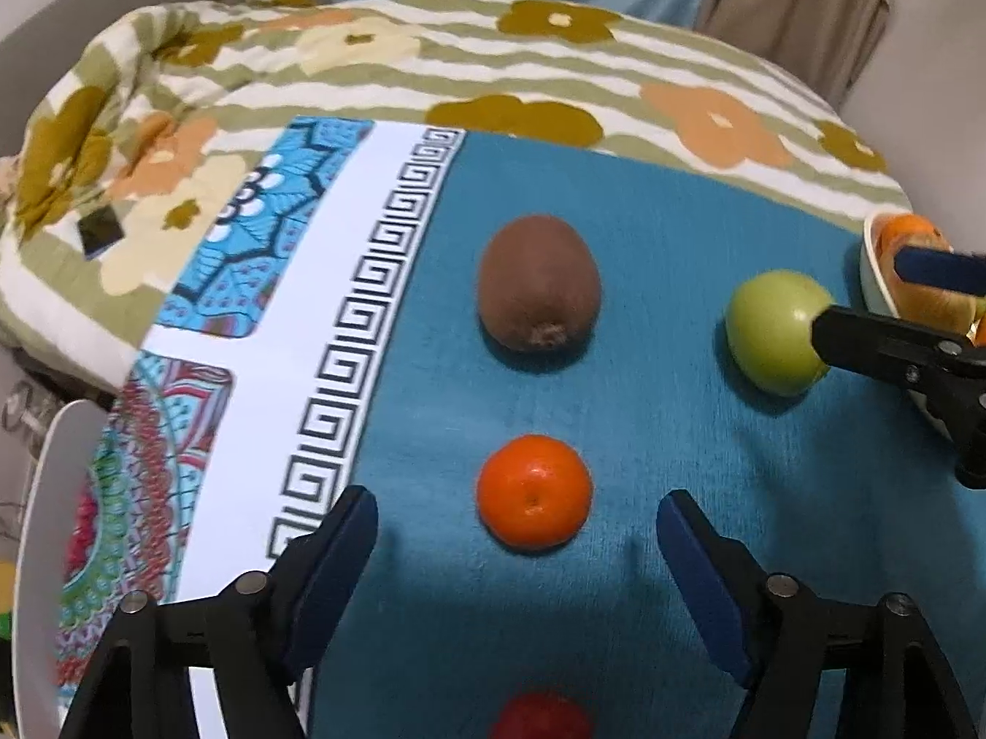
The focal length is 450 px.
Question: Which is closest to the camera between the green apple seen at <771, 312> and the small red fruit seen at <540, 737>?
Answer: small red fruit

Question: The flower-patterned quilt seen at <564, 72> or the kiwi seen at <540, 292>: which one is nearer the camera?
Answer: kiwi

